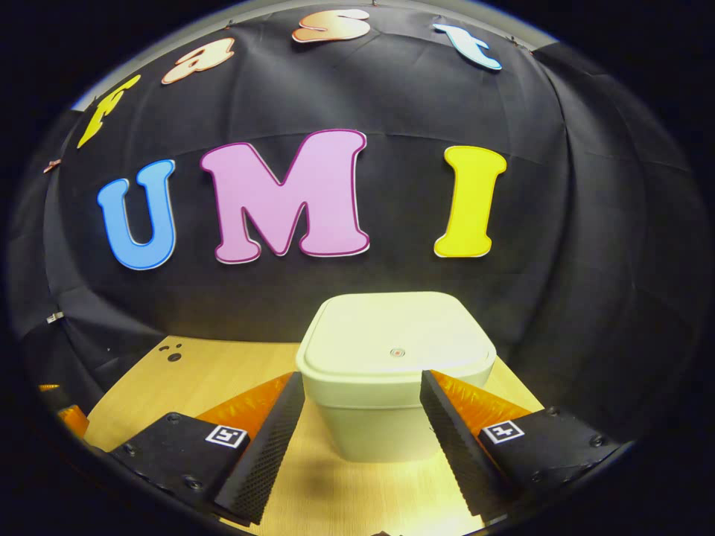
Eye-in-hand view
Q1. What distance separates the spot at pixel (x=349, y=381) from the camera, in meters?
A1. The depth is 0.177 m.

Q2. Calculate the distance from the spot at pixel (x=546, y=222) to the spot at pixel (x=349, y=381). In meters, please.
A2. Looks like 0.662 m.

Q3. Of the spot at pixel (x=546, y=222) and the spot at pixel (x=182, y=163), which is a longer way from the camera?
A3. That's the spot at pixel (x=546, y=222).

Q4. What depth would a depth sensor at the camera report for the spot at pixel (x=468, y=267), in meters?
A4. About 0.551 m.

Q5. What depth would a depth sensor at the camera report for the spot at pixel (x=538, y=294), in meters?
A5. Close to 0.586 m.

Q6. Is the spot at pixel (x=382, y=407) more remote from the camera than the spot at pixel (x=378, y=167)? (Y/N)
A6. N

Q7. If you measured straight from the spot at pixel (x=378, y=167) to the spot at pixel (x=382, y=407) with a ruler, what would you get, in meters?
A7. ~0.450 m

